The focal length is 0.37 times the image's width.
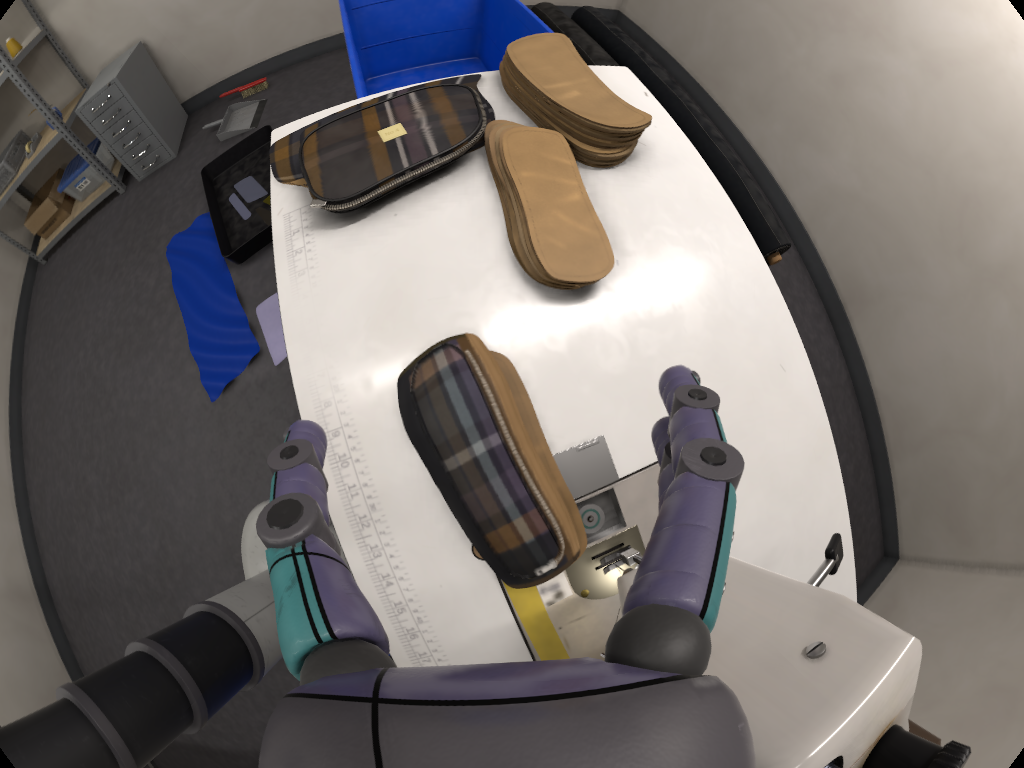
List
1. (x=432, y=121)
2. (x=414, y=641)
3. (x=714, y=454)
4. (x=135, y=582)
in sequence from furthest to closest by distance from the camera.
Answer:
(x=135, y=582) → (x=432, y=121) → (x=414, y=641) → (x=714, y=454)

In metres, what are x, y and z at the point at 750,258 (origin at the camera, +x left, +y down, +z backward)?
(-0.273, -0.144, -0.358)

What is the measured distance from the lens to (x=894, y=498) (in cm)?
106.0

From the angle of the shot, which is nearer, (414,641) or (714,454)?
(714,454)

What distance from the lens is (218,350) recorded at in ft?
3.23

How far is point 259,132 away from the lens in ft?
3.60

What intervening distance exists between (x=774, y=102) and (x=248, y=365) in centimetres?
234.6

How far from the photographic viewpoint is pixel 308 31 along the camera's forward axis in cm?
114.6

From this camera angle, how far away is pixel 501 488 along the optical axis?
0.27m

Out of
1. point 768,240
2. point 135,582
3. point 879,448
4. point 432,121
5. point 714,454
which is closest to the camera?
point 714,454

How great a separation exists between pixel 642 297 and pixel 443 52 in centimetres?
108.4

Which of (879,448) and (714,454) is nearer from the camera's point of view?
(714,454)

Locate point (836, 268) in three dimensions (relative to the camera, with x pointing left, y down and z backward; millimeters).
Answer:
(-1418, -505, -1171)

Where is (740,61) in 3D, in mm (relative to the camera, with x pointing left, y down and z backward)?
(-1081, -1525, -1088)

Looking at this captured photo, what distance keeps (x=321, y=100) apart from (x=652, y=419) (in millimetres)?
1912

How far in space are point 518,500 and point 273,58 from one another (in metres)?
2.41

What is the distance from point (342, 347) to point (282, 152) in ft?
0.88

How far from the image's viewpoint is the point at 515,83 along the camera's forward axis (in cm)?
34.0

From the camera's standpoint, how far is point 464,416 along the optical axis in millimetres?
279

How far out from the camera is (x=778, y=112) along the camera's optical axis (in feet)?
3.54

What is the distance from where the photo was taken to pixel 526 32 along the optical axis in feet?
1.93

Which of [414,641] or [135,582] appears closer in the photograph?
[414,641]

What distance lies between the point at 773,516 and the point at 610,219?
343mm
